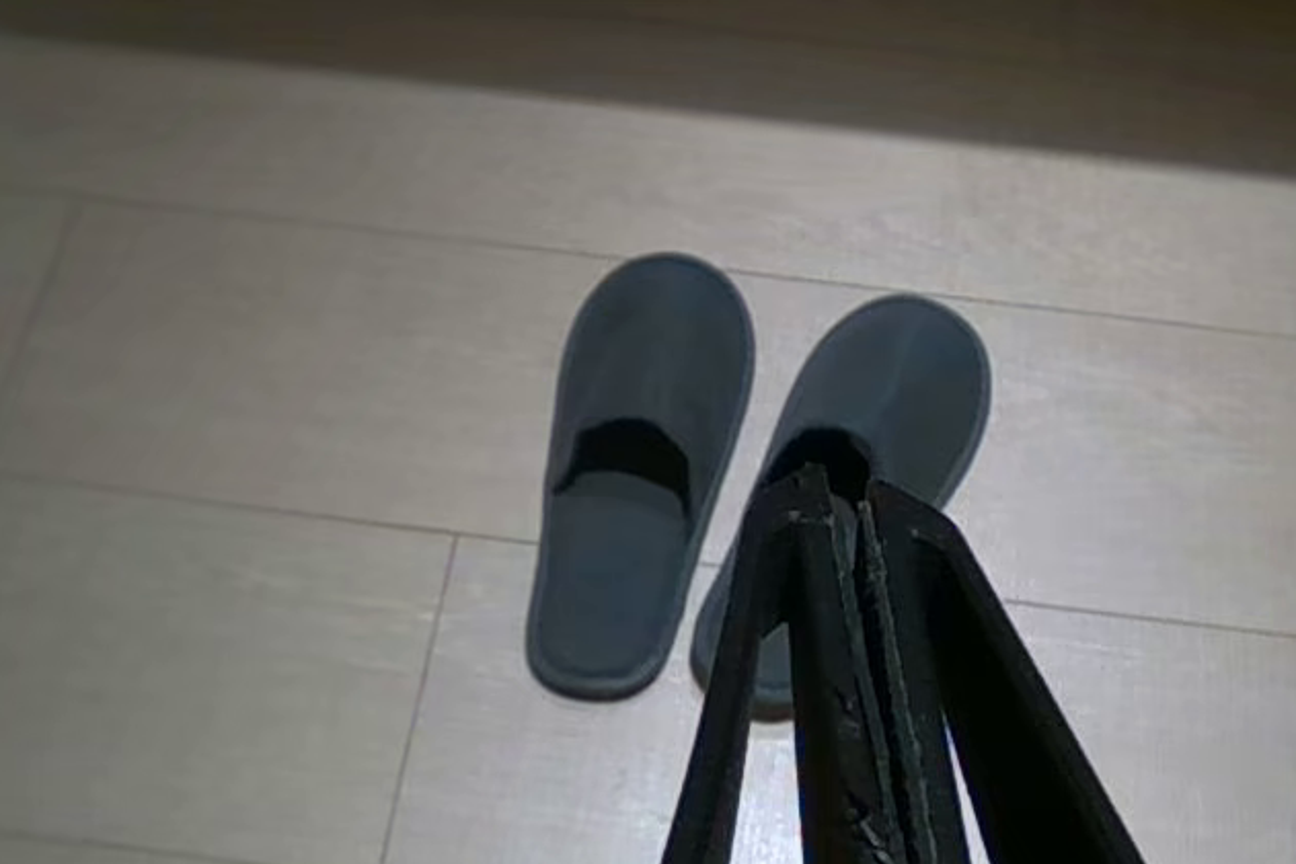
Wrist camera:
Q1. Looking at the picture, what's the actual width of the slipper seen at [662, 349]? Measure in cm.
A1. 9.7 cm

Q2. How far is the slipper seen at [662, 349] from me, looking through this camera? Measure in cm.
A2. 73.6 cm

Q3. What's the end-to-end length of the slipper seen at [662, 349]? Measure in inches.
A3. 10.5 in

